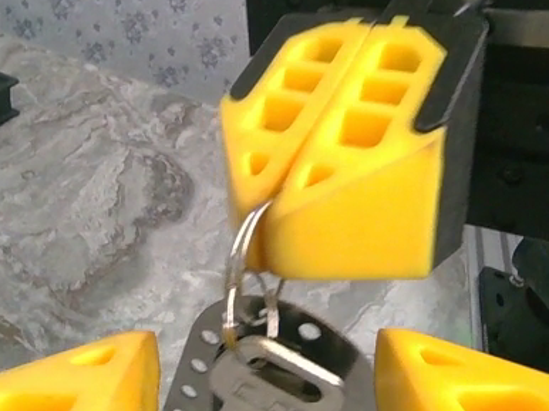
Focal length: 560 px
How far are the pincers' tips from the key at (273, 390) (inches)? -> 0.7 inches
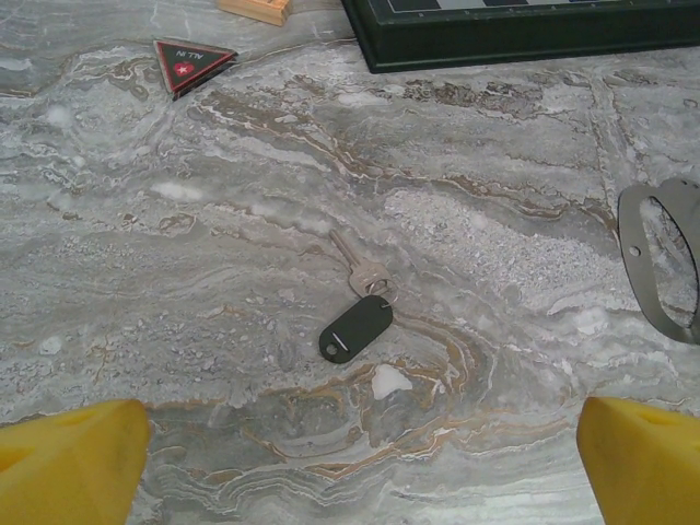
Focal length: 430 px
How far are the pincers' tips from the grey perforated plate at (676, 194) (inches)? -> 13.5 inches
